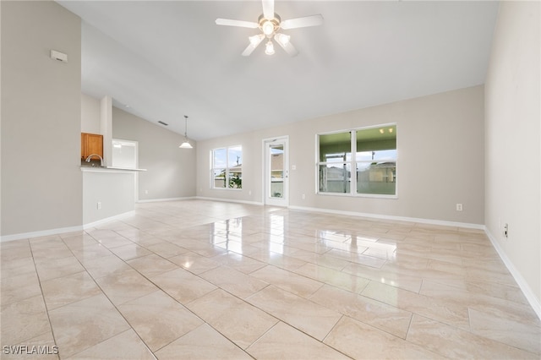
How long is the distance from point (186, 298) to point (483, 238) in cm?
388

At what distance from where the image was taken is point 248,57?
3.84 metres

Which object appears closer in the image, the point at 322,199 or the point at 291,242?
the point at 291,242

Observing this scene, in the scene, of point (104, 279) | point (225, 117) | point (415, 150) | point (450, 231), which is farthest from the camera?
point (225, 117)

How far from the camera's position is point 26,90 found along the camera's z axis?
9.95 feet

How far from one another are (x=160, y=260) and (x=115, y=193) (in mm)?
3122

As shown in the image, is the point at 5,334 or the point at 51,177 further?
the point at 51,177

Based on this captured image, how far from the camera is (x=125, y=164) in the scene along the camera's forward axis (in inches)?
293

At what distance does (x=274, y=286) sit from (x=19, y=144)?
3.93 metres

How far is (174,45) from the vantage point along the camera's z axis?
3867 millimetres

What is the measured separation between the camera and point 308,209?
5754 mm

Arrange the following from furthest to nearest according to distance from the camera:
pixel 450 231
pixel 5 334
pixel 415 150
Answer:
pixel 415 150 → pixel 450 231 → pixel 5 334

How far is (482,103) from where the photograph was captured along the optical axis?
3.57 meters

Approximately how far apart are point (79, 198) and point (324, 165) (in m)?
4.99

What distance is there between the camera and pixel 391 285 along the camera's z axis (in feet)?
5.64

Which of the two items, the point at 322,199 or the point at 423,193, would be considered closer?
the point at 423,193

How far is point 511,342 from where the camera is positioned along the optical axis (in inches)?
44.1

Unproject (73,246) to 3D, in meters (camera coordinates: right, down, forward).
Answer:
(-2.45, 0.82, 2.69)

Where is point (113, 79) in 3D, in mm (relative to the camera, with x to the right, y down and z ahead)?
(-3976, -2540, 5500)

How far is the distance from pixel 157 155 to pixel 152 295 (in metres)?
7.65

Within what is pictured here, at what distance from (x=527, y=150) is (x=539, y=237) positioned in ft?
2.10

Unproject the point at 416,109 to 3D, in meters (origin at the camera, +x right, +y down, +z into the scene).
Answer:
(2.81, -1.36, 4.18)

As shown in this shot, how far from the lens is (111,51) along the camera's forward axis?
449 cm
